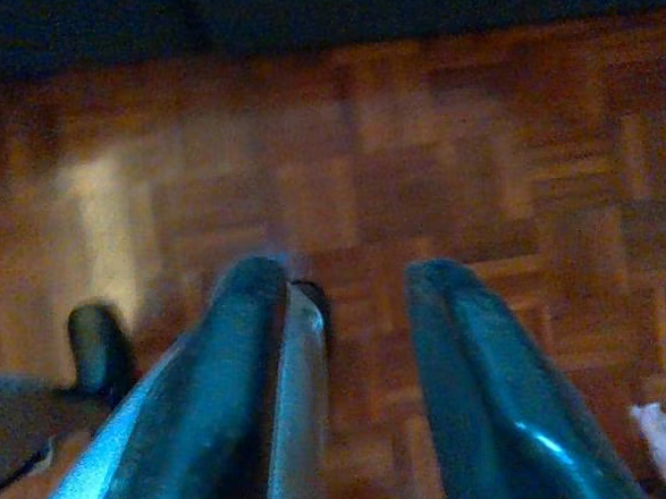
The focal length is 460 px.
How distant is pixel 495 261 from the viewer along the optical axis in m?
0.683

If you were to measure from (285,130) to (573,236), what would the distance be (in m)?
0.461

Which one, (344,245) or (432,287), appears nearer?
(432,287)

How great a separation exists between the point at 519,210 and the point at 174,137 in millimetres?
516

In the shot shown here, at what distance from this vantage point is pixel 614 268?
0.692 metres

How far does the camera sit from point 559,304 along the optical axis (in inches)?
27.15

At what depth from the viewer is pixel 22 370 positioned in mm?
637

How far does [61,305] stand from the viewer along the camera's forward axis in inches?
25.01

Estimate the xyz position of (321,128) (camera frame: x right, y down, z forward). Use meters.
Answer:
(-0.017, -0.175, 0.655)

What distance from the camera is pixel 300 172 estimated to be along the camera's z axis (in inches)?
25.78

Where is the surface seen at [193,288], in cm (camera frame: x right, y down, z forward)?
(-19.9, 5.5, 64.7)

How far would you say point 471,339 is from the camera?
0.066 metres

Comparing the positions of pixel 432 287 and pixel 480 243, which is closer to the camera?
pixel 432 287

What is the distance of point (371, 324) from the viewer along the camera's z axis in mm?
666

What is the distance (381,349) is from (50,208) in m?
0.510

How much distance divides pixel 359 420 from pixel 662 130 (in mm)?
637

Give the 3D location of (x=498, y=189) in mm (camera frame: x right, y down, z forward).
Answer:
(248, -90, 681)

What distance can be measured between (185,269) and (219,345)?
0.613 meters

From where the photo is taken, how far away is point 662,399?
695mm

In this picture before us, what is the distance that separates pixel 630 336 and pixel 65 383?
2.740ft
